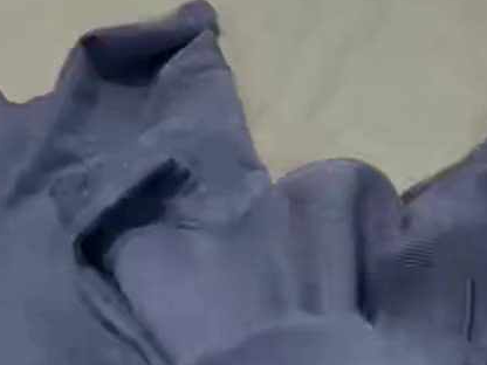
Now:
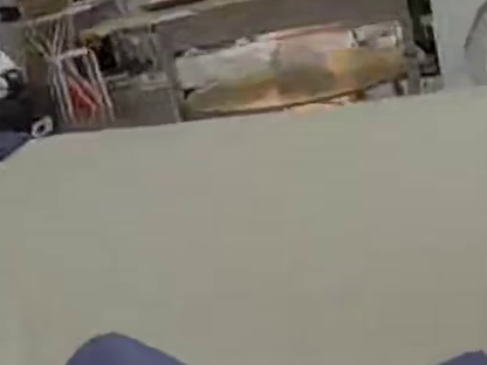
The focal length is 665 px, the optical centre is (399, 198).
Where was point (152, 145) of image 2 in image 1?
out of view
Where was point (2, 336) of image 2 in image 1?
out of view
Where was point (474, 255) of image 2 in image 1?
out of view
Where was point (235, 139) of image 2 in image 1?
out of view
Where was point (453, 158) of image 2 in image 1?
out of view
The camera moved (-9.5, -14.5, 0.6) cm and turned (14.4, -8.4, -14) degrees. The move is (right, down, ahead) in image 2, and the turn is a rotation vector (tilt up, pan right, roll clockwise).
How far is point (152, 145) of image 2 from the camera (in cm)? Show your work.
Match in image 1: out of view, so can't triangulate
Depth ≈ 108.8 cm
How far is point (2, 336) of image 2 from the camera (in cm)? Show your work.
Match in image 1: out of view, so can't triangulate
Depth ≈ 55.3 cm
